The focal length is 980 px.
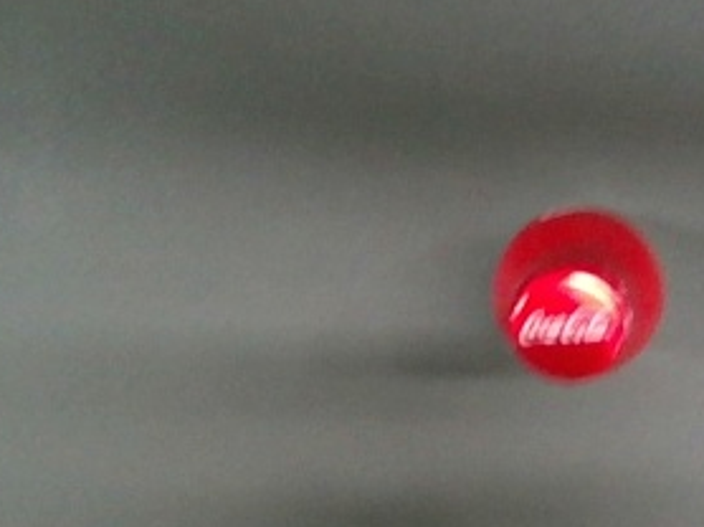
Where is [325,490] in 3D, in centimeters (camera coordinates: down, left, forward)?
(9.6, 1.0, 41.7)

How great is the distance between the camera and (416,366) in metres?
0.405

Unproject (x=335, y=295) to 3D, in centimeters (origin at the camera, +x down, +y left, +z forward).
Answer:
(1.3, 0.6, 41.2)

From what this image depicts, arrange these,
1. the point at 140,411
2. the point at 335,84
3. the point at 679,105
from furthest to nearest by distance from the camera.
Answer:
the point at 140,411 > the point at 335,84 > the point at 679,105

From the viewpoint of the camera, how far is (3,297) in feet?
1.462

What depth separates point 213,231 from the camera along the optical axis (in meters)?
0.422

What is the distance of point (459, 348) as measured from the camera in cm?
40.0

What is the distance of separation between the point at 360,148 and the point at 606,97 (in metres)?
0.101

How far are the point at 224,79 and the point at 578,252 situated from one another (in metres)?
0.232

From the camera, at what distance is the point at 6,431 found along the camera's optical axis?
0.449 metres

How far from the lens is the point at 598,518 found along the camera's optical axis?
1.282 ft

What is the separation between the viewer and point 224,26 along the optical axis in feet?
1.366

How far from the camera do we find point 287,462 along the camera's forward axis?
0.421 metres

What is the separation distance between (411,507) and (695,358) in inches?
5.26

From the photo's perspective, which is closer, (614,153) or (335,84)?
(614,153)

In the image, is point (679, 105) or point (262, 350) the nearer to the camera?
point (679, 105)

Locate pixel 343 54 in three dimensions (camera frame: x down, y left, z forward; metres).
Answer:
(-0.084, 0.002, 0.405)

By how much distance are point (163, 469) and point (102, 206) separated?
0.114 metres

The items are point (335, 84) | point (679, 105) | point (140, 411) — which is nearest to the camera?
point (679, 105)

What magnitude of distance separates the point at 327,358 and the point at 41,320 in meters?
0.124

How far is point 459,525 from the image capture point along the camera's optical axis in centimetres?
40.5

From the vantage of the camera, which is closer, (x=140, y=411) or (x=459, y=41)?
(x=459, y=41)

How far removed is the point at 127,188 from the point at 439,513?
187 millimetres
